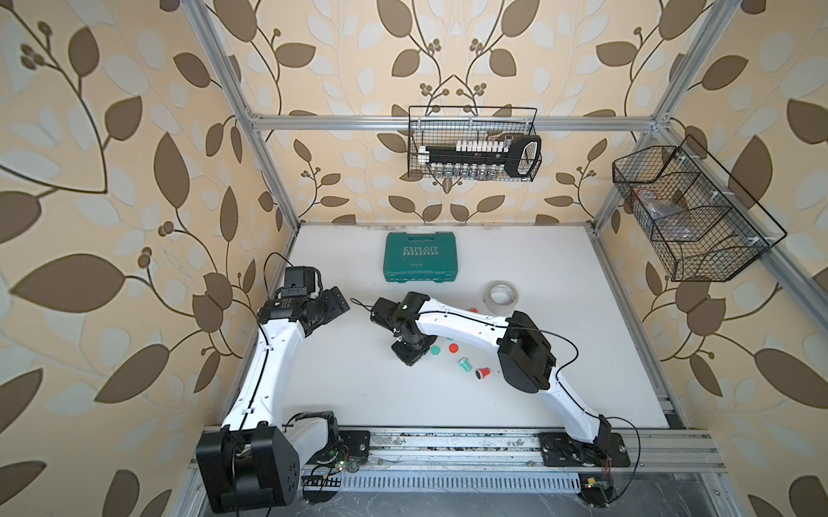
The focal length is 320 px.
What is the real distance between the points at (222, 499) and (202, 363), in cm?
47.8
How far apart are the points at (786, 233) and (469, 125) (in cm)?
71.7
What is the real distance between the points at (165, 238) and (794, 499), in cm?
134.3
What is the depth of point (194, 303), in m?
0.744
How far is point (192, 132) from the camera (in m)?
0.743
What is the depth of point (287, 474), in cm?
41.9
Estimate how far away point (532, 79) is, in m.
0.858
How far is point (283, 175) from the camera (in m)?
1.098
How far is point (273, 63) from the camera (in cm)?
83.4
